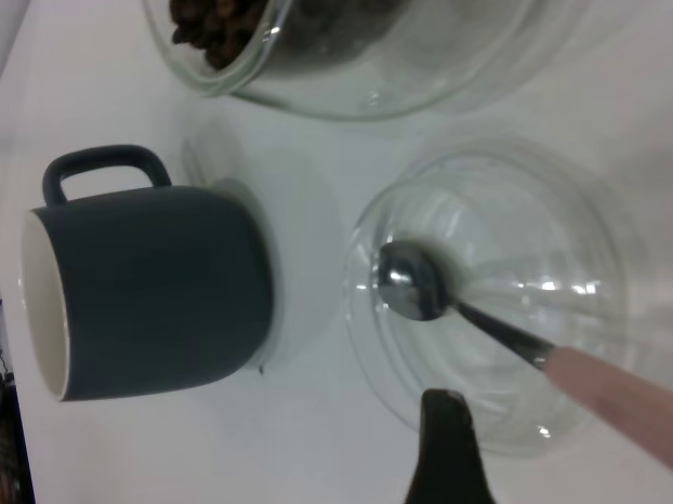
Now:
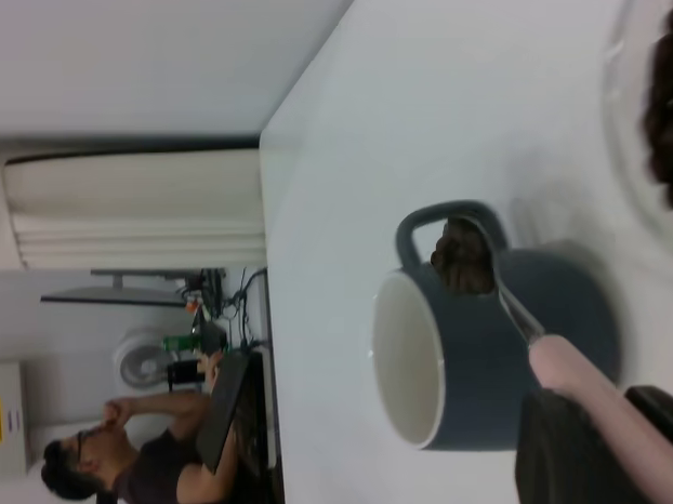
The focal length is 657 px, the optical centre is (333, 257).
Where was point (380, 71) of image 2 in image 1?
[69, 40]
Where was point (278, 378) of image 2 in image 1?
[19, 401]
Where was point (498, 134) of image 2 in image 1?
[165, 83]
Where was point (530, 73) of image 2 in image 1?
hidden
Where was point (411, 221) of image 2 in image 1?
[60, 165]
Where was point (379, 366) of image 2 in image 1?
[33, 325]
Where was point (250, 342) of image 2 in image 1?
[4, 376]
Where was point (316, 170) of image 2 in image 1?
[28, 159]
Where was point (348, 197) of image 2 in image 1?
hidden
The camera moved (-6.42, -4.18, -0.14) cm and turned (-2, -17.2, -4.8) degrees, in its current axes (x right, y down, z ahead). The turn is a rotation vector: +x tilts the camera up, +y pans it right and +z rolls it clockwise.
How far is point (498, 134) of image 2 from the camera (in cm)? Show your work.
In image 1: (165, 83)
Lens distortion: small
Without the rotation = (165, 83) rotated by (2, 17.2, 4.8) degrees = (381, 58)
Disparity in x = 381 - 498 = -117 px
Pixels from centre = 381 - 333 = 48 px
Depth = (focal length · move right - pixels from centre · move ahead) / disparity = (657 · (-6.42) - 48 · (-0.14)) / (-117) = (-4217.94 - (-6.72)) / (-117) = -4211.22 / (-117) = 36.0 cm
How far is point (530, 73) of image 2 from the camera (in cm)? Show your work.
In image 1: hidden, so can't triangulate
Estimated depth ≈ 33.5 cm
